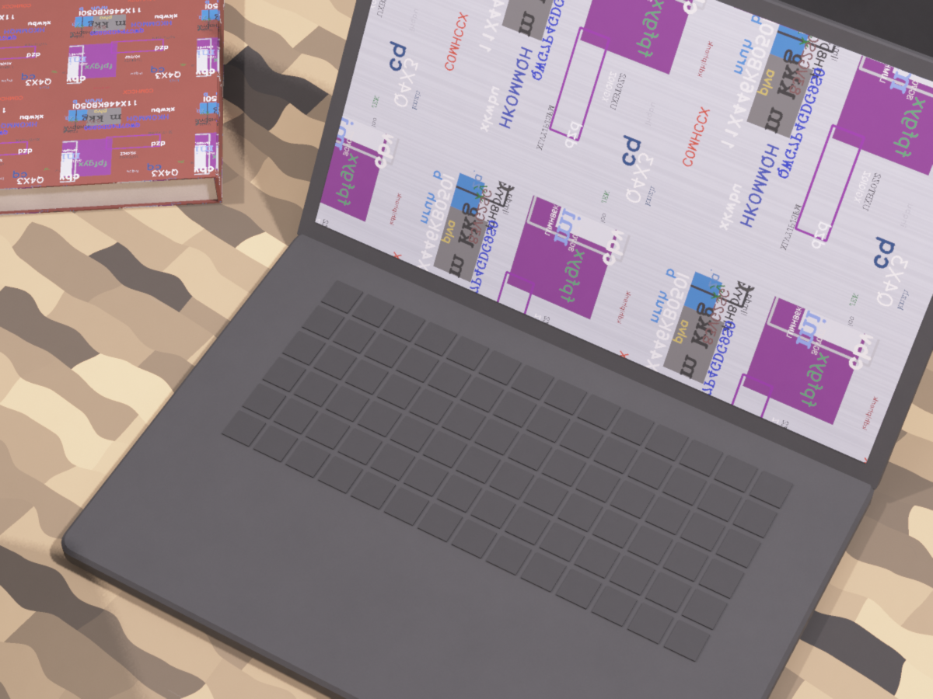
**Question:** Is the gap between the camera and the laptop at column 553, row 359 smaller than 60cm? Reply YES or NO.
**Answer:** NO

**Question:** Is the gap between the camera and the point at column 438, row 275 smaller than 200cm? Reply YES or NO.
**Answer:** YES

**Question:** Is the gap between the camera and the point at column 260, row 90 smaller than 290cm? Reply YES or NO.
**Answer:** YES

**Question:** Is the gap between the camera and the point at column 515, row 304 smaller than 70cm? Reply YES or NO.
**Answer:** NO

**Question:** Is the gap between the camera and the point at column 714, row 626 smaller than 70cm? Reply YES or NO.
**Answer:** NO

